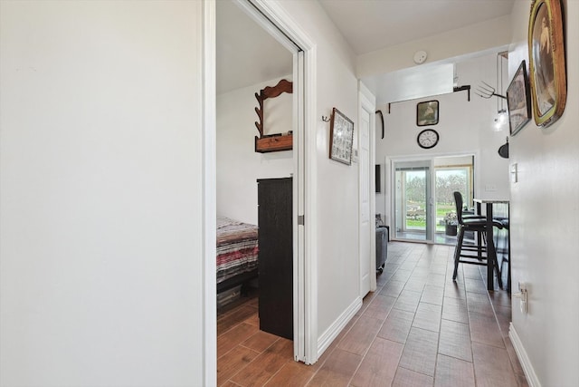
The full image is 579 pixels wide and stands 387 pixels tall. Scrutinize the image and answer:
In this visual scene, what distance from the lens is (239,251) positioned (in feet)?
9.09

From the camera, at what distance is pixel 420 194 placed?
6.81m

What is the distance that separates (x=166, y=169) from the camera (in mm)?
895

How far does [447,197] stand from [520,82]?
6904mm

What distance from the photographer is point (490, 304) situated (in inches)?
107

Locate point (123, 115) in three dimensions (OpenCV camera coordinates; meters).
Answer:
(-0.48, -0.23, 0.79)

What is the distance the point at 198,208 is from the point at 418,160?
21.7 feet

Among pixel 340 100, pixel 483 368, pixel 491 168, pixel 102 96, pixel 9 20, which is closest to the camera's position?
pixel 9 20

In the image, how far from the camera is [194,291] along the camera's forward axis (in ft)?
3.25

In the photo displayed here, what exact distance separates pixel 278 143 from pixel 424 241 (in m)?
4.88

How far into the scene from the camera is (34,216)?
2.05 ft

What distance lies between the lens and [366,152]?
10.5 feet

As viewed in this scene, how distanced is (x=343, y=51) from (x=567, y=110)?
5.75 ft

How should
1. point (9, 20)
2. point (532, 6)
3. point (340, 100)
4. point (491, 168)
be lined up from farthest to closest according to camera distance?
1. point (491, 168)
2. point (340, 100)
3. point (532, 6)
4. point (9, 20)

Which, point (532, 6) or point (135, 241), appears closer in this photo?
point (135, 241)

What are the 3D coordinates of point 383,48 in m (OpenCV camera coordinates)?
(0.90, -1.38, 2.59)

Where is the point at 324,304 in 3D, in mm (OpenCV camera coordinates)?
(258, 818, 2006)

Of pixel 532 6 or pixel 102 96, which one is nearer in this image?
pixel 102 96

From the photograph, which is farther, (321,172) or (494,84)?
(494,84)

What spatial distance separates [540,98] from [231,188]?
324 centimetres

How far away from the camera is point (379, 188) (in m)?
6.88

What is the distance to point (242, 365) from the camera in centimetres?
180

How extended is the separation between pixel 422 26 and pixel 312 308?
241cm
